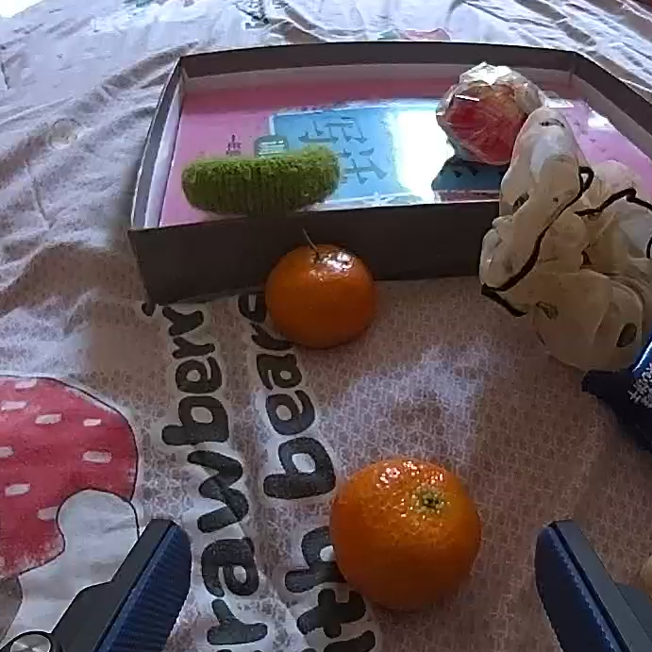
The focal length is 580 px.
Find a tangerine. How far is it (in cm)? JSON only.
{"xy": [404, 533], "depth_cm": 13.9}
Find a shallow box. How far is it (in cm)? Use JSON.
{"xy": [228, 252], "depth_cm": 21.2}
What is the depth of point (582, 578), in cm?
9.4
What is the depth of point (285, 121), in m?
0.332
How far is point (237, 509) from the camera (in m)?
0.165
